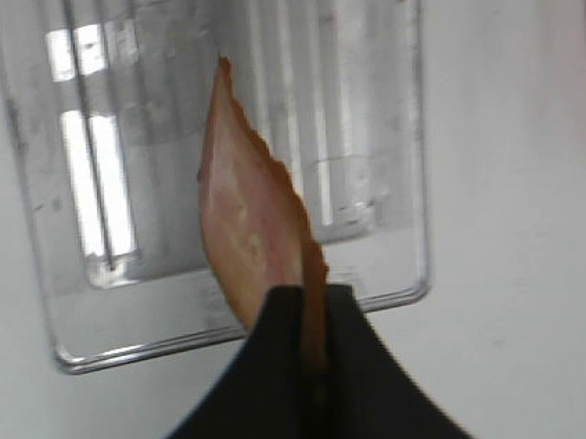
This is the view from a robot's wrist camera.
Guess how far the point at [340, 89] is from the lens.
[A] 15 centimeters [B] 27 centimeters
[B] 27 centimeters
I want to know how far the point at [504, 249] is from the point at [214, 65].
[A] 15 centimeters [B] 26 centimeters
[A] 15 centimeters
I want to know how far the point at [214, 65] is from the camera.
[A] 15 centimeters [B] 45 centimeters [C] 26 centimeters
[C] 26 centimeters
Is the point at [504, 249] more remote from the camera than the point at [198, 89]?
[A] No [B] Yes
[B] Yes
How far from the camera would you say the point at [329, 215] is?
[A] 45 centimeters [B] 29 centimeters
[B] 29 centimeters
Estimate the true distance between the point at [340, 89] and the point at [2, 72].
[A] 13 centimeters [B] 23 centimeters
[A] 13 centimeters
